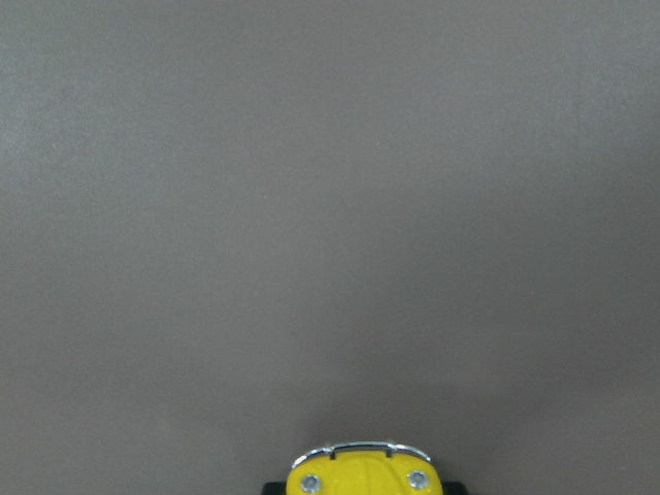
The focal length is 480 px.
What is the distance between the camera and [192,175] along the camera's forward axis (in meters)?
0.18

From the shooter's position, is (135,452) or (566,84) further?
(566,84)

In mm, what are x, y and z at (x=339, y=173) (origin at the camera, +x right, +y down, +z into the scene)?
(4, -29, 184)

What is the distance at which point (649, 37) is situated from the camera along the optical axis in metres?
0.20

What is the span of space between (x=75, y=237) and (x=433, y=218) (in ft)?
0.44

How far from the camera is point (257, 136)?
18.6 cm

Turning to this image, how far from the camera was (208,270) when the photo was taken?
0.18 meters

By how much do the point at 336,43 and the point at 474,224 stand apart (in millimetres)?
91

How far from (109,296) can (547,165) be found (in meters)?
0.17

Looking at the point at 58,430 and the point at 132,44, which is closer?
the point at 58,430

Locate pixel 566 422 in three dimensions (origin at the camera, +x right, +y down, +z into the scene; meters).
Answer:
(0.085, 0.062, 0.171)

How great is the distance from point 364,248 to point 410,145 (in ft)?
0.15

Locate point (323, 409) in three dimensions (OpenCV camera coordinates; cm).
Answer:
(-0.2, 5.7, 17.0)

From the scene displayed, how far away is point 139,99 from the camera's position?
18.8 centimetres

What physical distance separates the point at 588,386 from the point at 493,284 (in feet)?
0.16

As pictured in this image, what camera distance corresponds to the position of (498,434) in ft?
0.56

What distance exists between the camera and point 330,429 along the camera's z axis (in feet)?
0.56

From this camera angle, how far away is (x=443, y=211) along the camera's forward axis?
18.2cm

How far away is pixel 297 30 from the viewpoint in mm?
193

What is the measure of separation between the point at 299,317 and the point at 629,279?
12.4 centimetres
